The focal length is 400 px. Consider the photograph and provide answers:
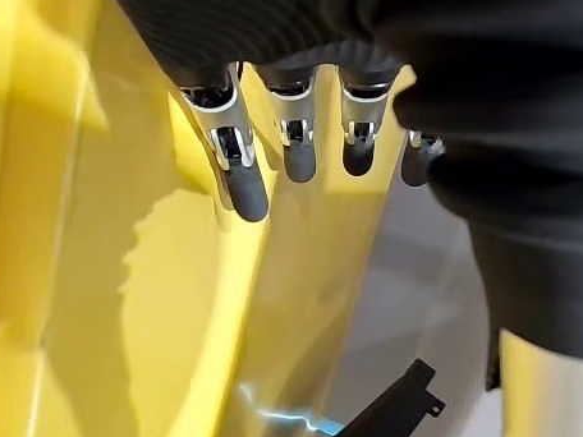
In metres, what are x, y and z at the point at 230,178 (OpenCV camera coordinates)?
(-0.022, -0.014, 0.151)

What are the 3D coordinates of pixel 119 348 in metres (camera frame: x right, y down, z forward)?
(-0.061, 0.047, 0.144)

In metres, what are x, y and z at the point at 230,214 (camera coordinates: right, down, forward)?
(-0.029, -0.002, 0.198)

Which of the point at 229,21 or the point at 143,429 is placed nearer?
the point at 229,21

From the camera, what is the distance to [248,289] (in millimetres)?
235

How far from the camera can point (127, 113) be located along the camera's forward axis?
121 millimetres

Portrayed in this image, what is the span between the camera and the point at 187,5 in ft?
0.266

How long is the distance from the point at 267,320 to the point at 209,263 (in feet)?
0.332

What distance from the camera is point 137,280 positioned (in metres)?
0.144

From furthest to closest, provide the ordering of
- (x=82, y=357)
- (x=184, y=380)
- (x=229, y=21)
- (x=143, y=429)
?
(x=184, y=380) > (x=143, y=429) > (x=82, y=357) > (x=229, y=21)

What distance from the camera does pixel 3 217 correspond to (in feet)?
0.334

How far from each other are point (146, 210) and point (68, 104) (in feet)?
0.146

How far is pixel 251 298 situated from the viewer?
0.792 ft

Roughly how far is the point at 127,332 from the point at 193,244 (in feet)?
0.146

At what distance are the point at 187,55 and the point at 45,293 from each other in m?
0.072

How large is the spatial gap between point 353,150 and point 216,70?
0.090 meters

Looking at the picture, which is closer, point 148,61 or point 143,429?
point 148,61

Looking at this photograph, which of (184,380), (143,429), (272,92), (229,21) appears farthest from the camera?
(184,380)

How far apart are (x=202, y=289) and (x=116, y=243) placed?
6.6cm

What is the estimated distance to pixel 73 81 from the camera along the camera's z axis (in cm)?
10.4

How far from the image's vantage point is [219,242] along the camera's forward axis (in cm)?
19.4

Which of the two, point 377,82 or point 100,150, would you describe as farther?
point 377,82

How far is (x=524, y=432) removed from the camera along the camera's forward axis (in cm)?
6.3
